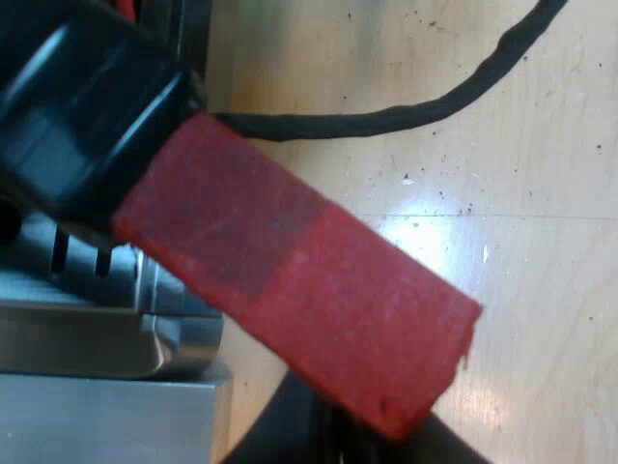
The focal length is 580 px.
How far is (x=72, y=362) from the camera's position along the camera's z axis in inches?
8.13

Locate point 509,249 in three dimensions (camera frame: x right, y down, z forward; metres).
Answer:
(0.088, 0.001, 0.270)

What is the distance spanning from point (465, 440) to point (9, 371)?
0.602ft

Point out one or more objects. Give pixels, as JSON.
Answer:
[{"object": "black cable", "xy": [406, 116]}]

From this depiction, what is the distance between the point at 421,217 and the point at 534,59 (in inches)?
3.80

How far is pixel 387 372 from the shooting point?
75 millimetres

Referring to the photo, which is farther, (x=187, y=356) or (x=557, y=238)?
(x=557, y=238)

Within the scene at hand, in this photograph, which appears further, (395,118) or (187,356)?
(395,118)

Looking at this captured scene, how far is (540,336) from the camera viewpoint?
26.4 cm

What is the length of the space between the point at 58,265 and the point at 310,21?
0.541 ft

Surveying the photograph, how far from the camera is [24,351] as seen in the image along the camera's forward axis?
0.673 feet

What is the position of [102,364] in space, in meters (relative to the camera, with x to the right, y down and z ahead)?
(-0.075, 0.041, 0.206)

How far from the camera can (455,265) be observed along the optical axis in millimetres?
268

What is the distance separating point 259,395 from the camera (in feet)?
0.841

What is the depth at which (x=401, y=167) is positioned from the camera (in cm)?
27.5

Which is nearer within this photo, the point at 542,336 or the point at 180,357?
the point at 180,357

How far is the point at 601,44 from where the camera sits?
0.288 metres

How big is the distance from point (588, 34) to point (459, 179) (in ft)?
0.325
